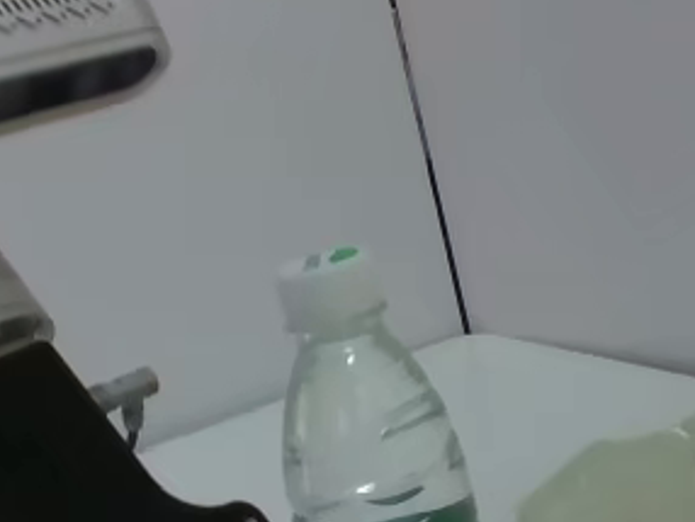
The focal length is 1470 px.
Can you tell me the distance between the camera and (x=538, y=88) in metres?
0.884

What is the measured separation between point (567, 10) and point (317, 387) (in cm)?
44.3

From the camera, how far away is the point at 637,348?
87.5 centimetres

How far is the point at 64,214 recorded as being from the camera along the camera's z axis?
91.6 cm

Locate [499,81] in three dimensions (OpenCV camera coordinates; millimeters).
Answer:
(94, -110, 917)

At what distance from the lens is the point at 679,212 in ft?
2.649

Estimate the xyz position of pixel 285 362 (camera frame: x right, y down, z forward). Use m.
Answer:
(-0.042, 0.069, 0.986)

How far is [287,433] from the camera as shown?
466 millimetres

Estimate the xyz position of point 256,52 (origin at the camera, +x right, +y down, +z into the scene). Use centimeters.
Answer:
(-5.8, -13.3, 95.7)

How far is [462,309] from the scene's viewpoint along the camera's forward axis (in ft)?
3.403

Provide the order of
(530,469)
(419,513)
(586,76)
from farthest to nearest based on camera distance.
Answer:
(586,76) → (530,469) → (419,513)

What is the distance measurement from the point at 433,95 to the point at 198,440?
276 mm

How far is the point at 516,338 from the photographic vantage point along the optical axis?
99.2cm

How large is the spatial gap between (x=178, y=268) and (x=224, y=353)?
0.214 feet

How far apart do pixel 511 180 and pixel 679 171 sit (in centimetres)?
15.7

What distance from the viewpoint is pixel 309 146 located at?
979mm

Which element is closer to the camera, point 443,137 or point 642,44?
point 642,44

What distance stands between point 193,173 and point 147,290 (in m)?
0.080

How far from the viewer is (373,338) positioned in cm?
45.8

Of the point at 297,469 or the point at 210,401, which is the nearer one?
the point at 297,469

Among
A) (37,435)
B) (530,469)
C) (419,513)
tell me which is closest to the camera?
(37,435)

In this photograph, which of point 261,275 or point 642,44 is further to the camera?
point 261,275

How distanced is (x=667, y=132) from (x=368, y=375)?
393mm
